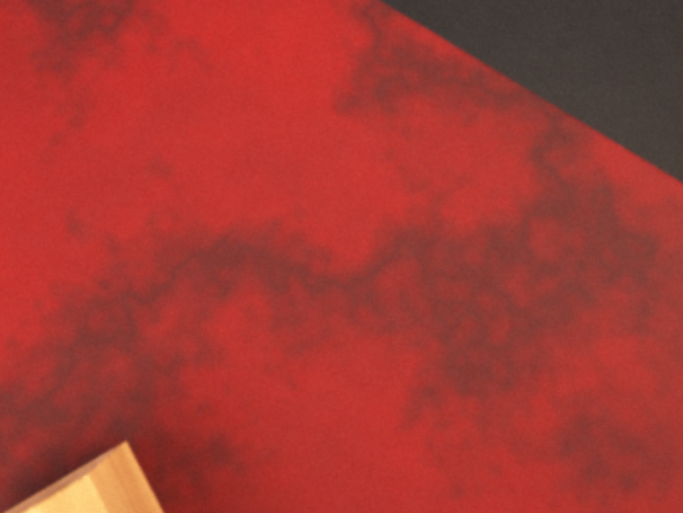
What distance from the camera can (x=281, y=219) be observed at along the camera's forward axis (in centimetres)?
19.7

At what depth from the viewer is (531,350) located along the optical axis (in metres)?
0.202

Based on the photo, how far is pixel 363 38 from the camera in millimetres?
206

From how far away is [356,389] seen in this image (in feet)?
0.639

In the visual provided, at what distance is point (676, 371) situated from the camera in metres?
0.206

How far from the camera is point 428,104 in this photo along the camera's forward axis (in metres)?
0.206
